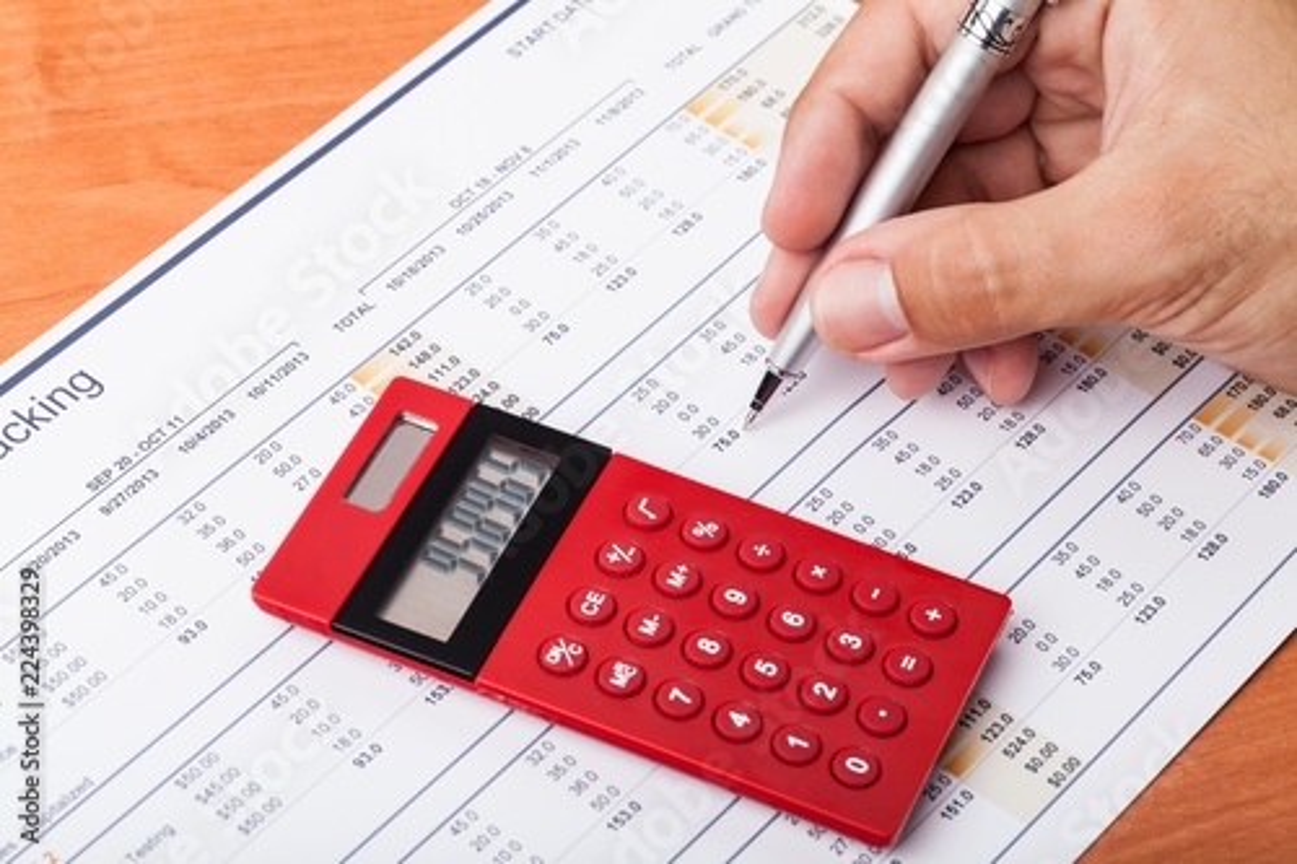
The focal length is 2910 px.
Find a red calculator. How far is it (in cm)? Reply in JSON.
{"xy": [636, 608], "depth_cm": 45.9}
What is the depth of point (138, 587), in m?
0.47
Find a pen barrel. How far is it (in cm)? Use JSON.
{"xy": [922, 136], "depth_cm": 49.5}
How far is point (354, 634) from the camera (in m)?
0.46
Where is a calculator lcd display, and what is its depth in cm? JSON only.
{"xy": [468, 538], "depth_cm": 46.9}
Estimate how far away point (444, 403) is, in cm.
48.3
